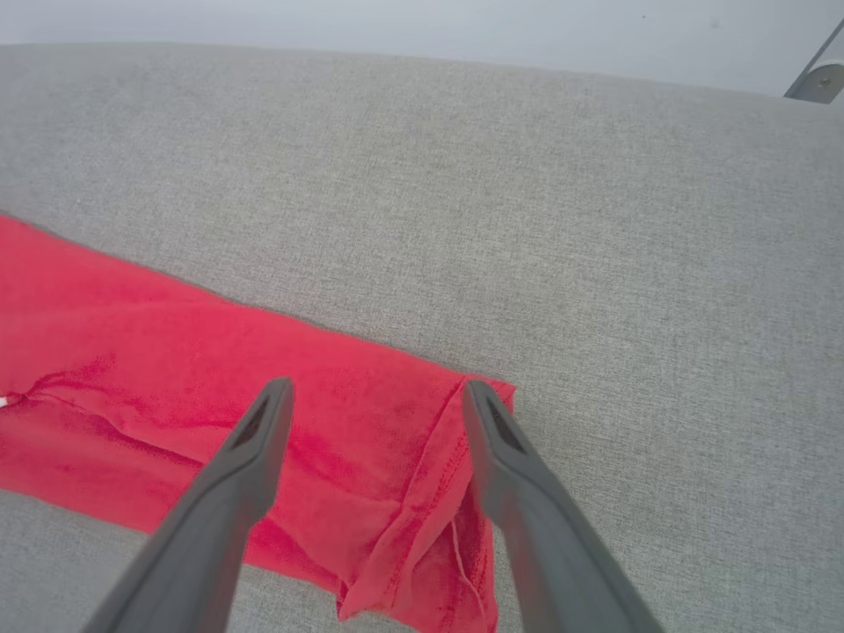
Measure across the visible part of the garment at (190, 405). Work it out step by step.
Actual span ≈ 12.3 cm
Endpoints: (146, 531), (228, 300)
Span in pixels = √((228 − 146)² + (531 − 300)²) = 245 px
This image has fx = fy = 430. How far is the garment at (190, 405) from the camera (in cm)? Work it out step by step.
Depth = focal length × actual span ÷ span in pixels = 430 × 12.3 ÷ 245 = 21.6 cm
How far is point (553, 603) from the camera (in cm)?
6.0
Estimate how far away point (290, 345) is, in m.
0.22
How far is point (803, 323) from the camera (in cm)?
21.6
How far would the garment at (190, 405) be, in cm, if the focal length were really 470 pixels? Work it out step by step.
Depth = focal length × actual span ÷ span in pixels = 470 × 12.3 ÷ 245 = 23.6 cm
